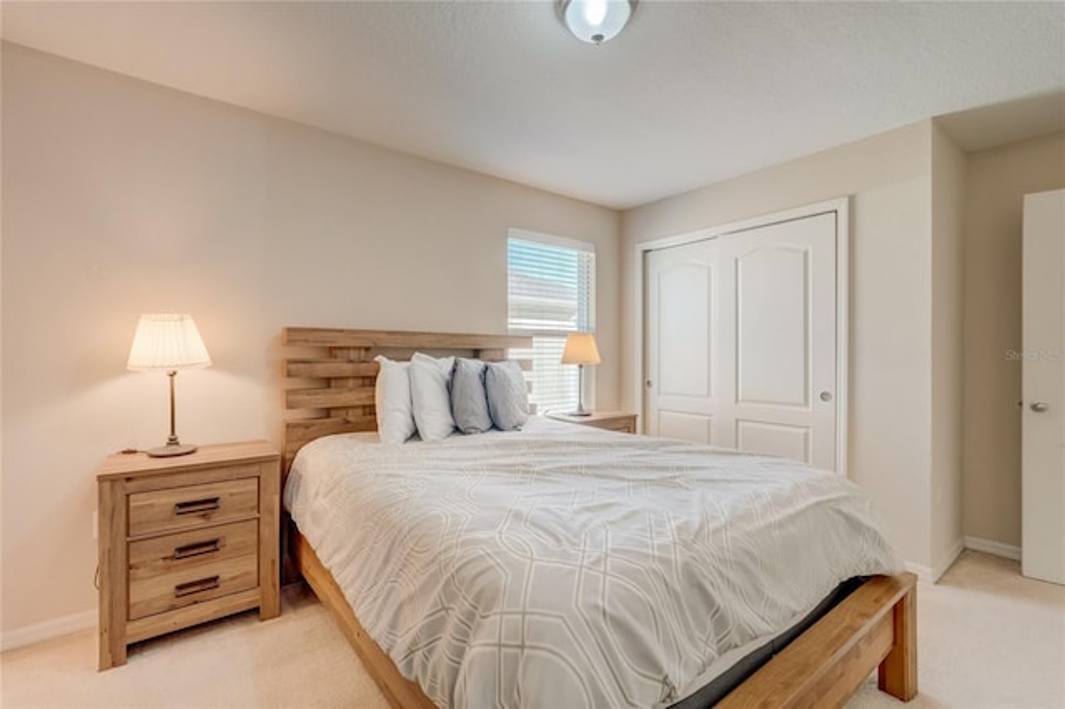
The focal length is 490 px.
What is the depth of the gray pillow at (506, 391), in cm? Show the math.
Edges: (503, 360), (510, 430)
Physical size ≈ 38.9 cm
Apparent size = √((510 − 503)² + (430 − 360)²) = 70 px
Distance = focal length × physical size / apparent size = 490 × 38.9 / 70 = 272.3 cm
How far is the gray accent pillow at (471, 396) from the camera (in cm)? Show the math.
Edges: (465, 358), (473, 434)
Physical size ≈ 40.3 cm
Apparent size = √((473 − 465)² + (434 − 358)²) = 76 px
Distance = focal length × physical size / apparent size = 490 × 40.3 / 76 = 259.8 cm
